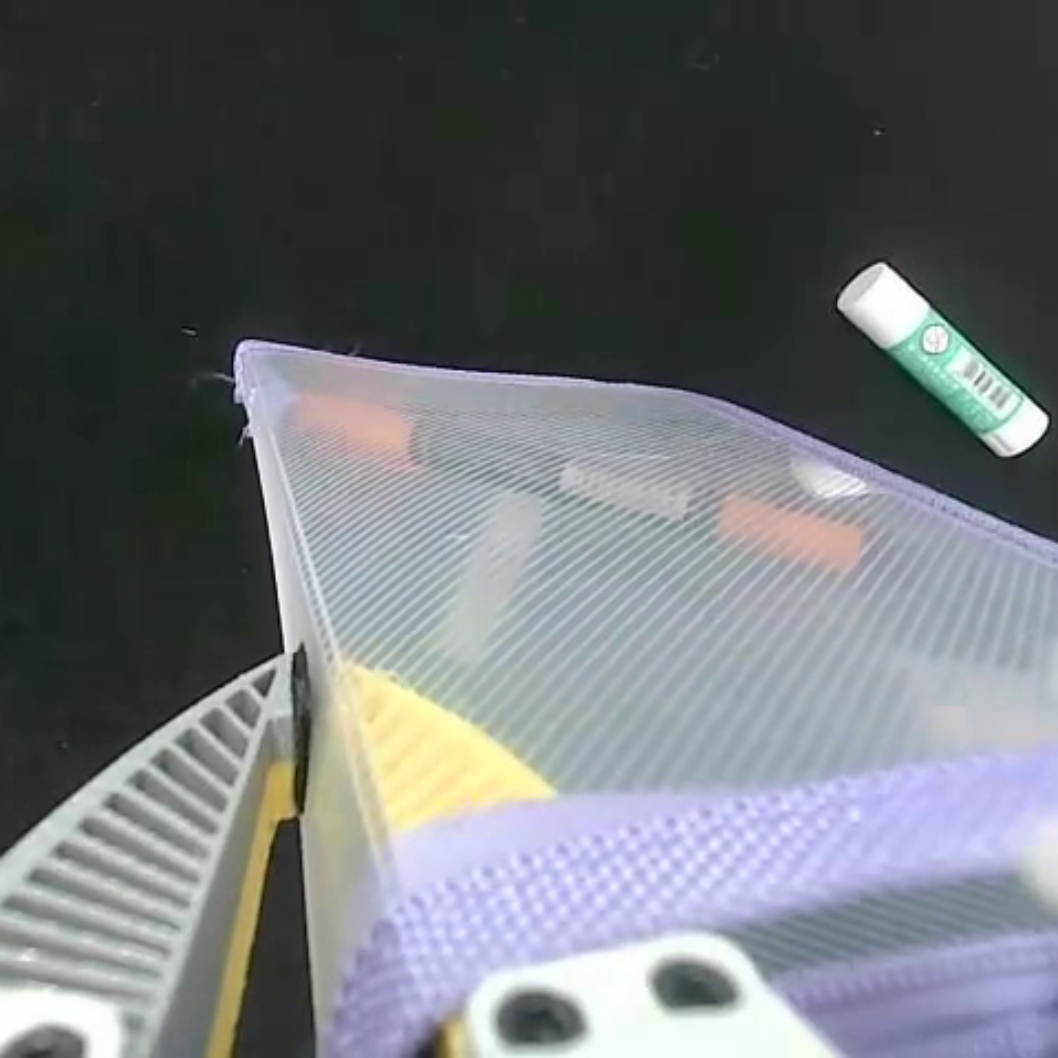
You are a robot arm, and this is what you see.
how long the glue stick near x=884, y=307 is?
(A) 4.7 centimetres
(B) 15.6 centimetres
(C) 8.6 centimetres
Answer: C
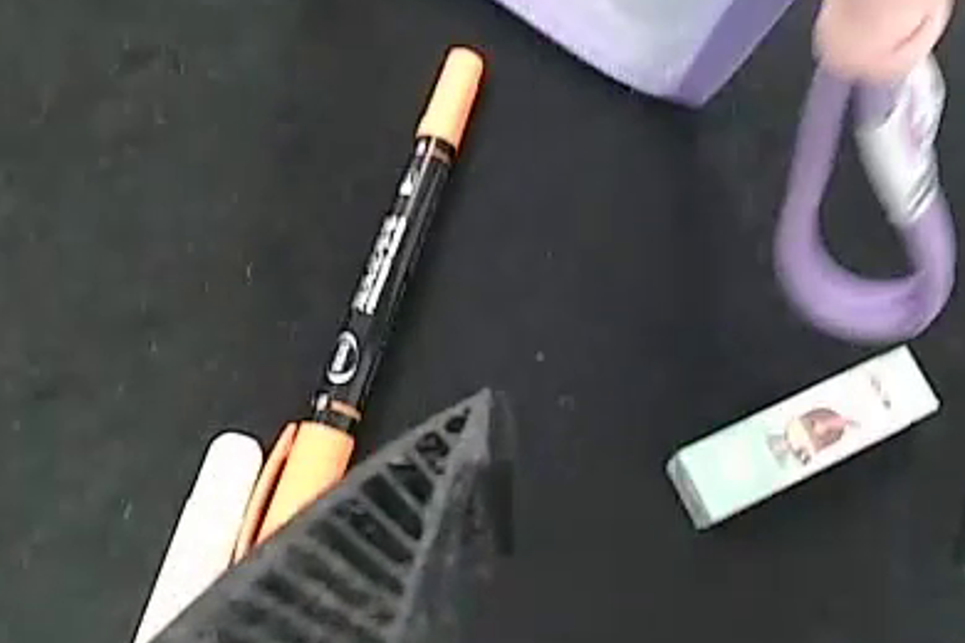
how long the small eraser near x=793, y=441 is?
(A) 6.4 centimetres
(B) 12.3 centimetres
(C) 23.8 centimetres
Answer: A
